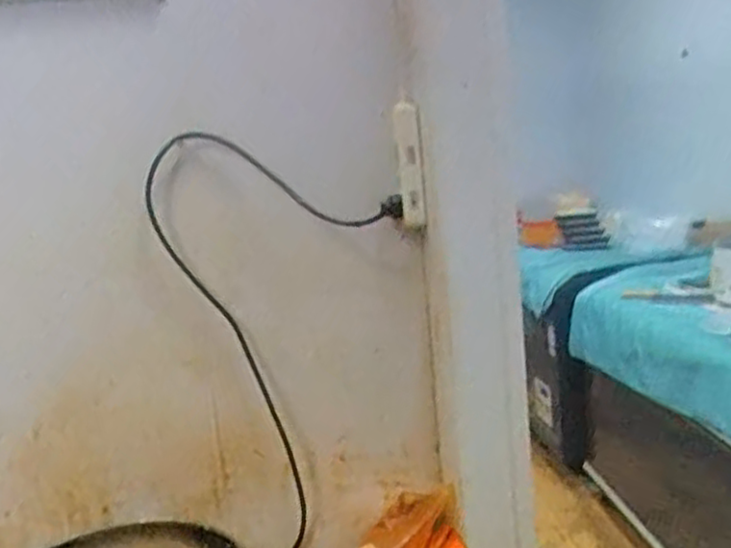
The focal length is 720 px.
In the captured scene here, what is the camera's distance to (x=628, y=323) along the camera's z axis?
2.385m

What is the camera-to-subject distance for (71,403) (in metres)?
1.042

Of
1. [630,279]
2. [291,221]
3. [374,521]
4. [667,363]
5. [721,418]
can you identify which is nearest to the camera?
[291,221]

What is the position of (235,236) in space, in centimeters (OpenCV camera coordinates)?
(-17.6, -5.0, 97.9)

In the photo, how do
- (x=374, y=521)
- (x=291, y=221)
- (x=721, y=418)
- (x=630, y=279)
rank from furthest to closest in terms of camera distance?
(x=630, y=279), (x=721, y=418), (x=374, y=521), (x=291, y=221)

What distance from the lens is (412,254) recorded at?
0.996 meters

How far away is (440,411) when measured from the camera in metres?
1.051

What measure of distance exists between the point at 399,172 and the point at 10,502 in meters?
0.725

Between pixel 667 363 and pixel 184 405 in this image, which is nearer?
pixel 184 405

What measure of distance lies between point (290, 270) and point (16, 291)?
38.5cm

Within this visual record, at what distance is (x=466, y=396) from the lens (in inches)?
40.30

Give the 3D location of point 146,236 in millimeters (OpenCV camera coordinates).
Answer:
(-296, -51, 985)

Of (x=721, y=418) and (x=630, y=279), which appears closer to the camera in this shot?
(x=721, y=418)

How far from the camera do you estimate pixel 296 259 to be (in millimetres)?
1037

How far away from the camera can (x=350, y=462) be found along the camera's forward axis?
3.501ft

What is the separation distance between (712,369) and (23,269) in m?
1.722

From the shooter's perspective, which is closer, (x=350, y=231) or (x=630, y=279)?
(x=350, y=231)

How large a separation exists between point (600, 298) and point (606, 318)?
3.42 inches

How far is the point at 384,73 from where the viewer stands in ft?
3.128

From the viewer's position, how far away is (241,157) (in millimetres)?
956

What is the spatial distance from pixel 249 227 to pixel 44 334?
33.9 centimetres

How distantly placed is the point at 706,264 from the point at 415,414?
160.6 cm

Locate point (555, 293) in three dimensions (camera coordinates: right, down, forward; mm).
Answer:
(759, 79, 2873)
